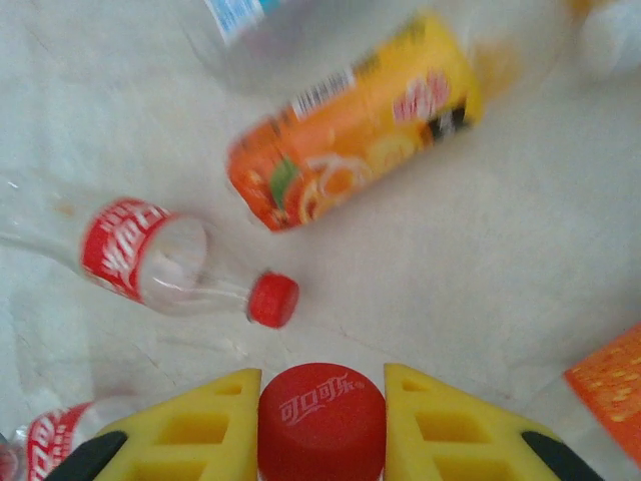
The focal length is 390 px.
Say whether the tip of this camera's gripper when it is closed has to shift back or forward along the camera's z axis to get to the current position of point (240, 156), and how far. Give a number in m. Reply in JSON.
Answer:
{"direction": "forward", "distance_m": 0.108}

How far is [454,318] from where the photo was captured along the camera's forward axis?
225 mm

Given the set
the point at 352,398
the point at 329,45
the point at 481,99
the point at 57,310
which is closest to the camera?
the point at 352,398

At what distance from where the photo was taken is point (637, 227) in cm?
19.8

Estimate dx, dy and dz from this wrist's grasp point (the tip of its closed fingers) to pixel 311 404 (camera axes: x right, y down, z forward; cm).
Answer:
(-0.2, -0.3, -1.4)

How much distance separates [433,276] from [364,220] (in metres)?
0.052

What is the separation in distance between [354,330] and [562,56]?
7.55 inches

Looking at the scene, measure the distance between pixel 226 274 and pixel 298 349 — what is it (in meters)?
0.067

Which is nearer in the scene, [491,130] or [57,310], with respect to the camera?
[491,130]

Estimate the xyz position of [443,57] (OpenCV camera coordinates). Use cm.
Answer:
(5.5, -8.0, 17.0)

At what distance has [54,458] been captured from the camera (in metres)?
0.242

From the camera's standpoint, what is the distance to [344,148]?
188mm

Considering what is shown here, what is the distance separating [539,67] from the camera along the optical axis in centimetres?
21.3

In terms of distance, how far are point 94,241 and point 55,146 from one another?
152 mm

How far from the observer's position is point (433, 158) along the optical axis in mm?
230

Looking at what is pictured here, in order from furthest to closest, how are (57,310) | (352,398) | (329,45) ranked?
(57,310) → (329,45) → (352,398)

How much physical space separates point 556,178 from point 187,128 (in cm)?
23.9

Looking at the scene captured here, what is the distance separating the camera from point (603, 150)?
203mm

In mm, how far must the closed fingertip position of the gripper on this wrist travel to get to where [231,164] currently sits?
140

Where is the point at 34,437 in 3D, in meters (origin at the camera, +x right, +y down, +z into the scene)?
(-0.183, 0.127, 0.254)

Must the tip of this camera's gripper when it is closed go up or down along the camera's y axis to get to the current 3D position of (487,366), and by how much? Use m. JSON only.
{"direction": "down", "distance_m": 0.034}

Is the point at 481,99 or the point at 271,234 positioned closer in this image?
the point at 481,99

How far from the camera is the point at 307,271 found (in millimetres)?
253

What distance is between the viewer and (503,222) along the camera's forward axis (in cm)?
21.8

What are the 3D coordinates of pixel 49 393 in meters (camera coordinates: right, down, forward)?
(-0.220, 0.125, 0.323)

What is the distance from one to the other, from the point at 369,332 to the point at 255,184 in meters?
0.113
